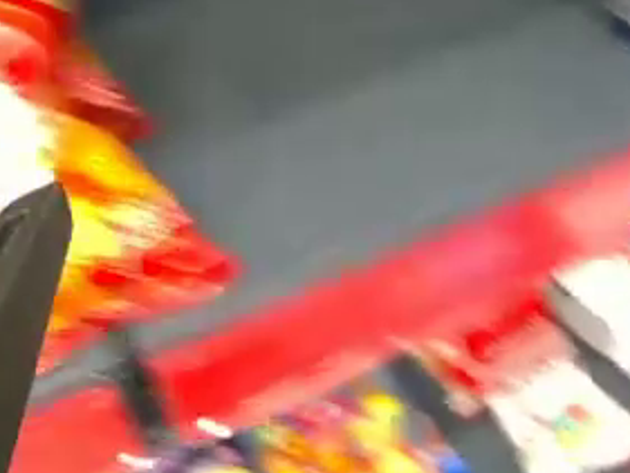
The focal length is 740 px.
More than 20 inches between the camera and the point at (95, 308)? no
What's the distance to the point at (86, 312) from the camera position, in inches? about 11.5 inches
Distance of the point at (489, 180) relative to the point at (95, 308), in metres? about 0.185 metres
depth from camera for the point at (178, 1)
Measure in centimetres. about 50.0 centimetres
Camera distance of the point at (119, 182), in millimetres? about 294 millimetres
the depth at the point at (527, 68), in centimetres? about 40.0 centimetres
